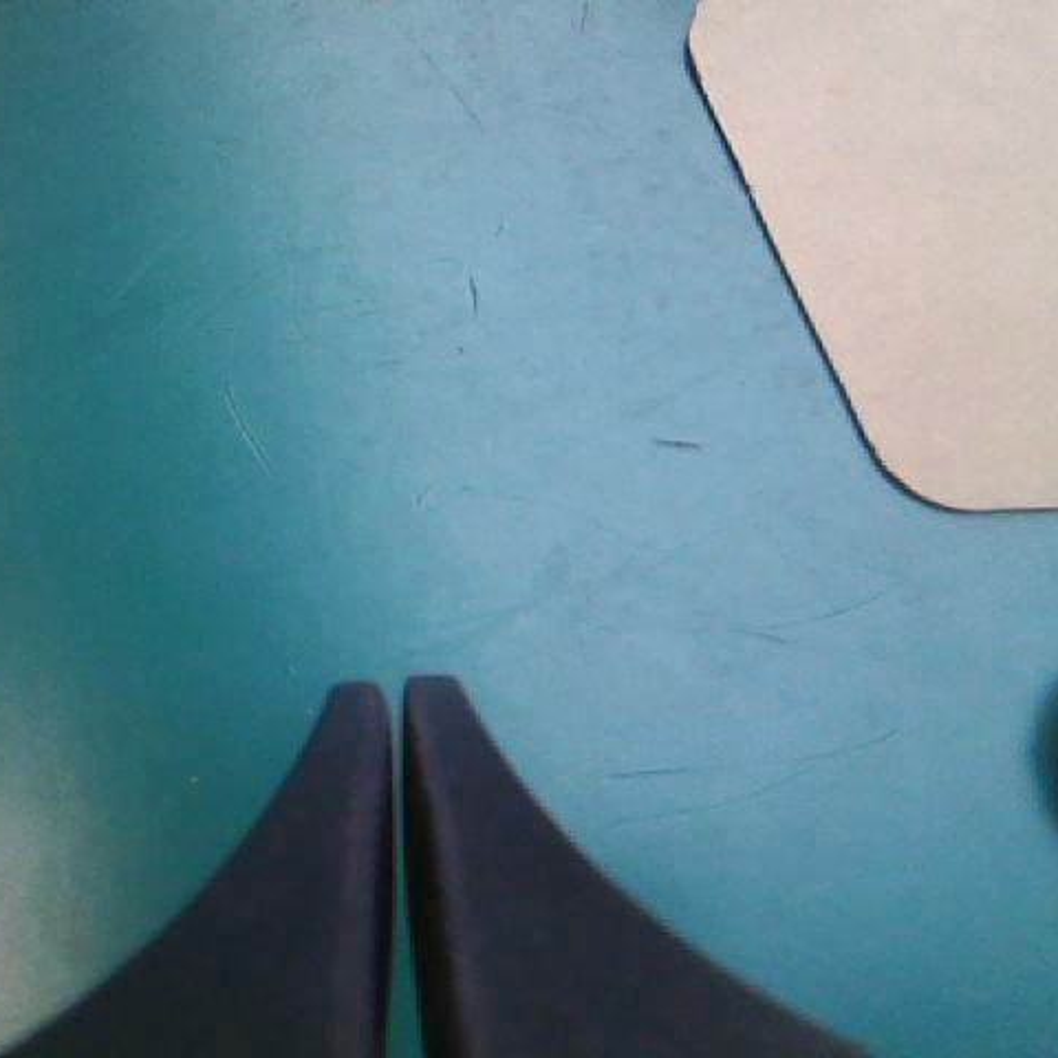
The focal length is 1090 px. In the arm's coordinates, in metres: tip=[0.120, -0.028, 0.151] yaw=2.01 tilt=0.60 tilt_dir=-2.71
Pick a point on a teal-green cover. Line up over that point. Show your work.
Teal-green cover: pixel (82, 397)
Where the gripper would land: (394, 751)
Error right in the image ≈ -0.059 m
Error up in the image ≈ 0.070 m
Image right, in the arm's axes = (cos(yaw), sin(yaw)) = (cos(2.01), sin(2.01)) = (-0.425, 0.905)
Image up, in the arm's axes = (-sin(yaw), cos(yaw)) = (-0.905, -0.425)
Move = error right × image right + error up × image up = -0.059 × (-0.425, 0.905) + 0.070 × (-0.905, -0.425) = (-0.038, -0.083) m
New position = tip + move = (0.120, -0.028) + (-0.038, -0.083) = (0.082, -0.111) m
Length of the move = √((-0.038)² + (-0.083)²) = 0.091 m
Lined up to begin with (within 0.02 m)? 0.091 ≥ 0.02, so no
